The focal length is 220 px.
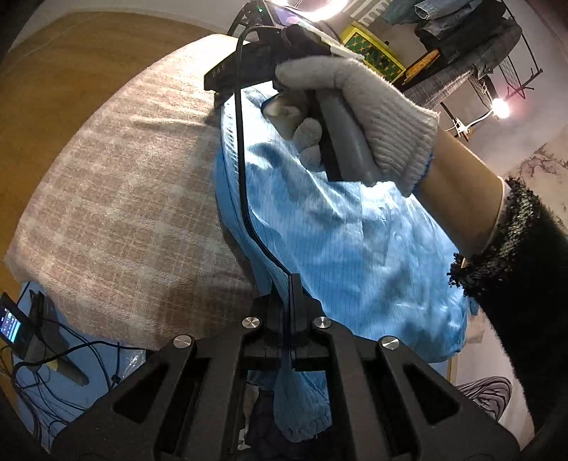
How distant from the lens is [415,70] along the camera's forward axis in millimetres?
732

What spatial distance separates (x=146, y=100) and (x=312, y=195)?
0.225m

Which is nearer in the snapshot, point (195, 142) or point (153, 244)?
point (153, 244)

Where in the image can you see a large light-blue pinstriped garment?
(341, 248)

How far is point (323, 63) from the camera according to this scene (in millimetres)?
105

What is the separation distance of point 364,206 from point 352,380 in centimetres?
24.3

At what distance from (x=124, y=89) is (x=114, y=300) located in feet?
0.801

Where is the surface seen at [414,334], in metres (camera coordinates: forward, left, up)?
(0.232, -0.179, -0.150)

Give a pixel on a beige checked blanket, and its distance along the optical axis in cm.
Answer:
(117,199), 13.5 cm

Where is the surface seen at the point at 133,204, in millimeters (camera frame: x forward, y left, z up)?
(140, 118, 16)

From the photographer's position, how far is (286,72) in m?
0.114

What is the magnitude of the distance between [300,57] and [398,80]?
110.8 centimetres

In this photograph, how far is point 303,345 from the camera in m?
0.074

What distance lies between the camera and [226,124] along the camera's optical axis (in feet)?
0.654

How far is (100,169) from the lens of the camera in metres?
0.135

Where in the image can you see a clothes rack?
(521, 89)

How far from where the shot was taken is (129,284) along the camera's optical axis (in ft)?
0.387

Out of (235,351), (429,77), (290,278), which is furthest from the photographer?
(429,77)

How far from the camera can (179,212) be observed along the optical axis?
15.7cm

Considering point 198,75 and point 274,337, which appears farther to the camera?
point 198,75
